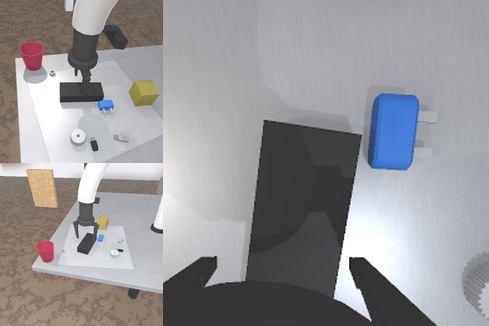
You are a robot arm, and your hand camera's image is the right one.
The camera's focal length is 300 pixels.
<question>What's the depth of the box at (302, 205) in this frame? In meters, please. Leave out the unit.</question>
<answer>0.174</answer>
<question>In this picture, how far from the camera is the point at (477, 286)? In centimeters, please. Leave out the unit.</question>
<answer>20.0</answer>
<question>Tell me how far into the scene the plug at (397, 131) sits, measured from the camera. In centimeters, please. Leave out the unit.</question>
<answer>18.4</answer>
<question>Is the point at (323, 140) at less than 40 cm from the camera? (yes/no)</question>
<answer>yes</answer>
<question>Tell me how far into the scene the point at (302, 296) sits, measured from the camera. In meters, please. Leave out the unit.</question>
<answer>0.056</answer>
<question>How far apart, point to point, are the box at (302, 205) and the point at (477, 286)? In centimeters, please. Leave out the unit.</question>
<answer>13.3</answer>
